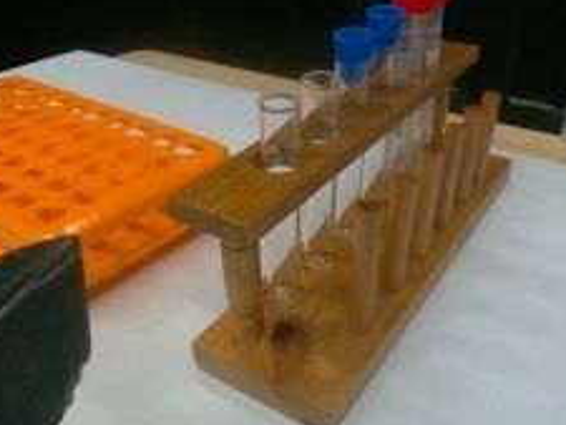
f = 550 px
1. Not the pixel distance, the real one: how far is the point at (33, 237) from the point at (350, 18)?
Roughly 1.482 meters.
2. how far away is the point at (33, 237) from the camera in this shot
Roughly 0.238 meters.
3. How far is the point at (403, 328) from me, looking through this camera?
Roughly 0.244 meters.
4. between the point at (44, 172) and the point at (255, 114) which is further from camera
The point at (255, 114).
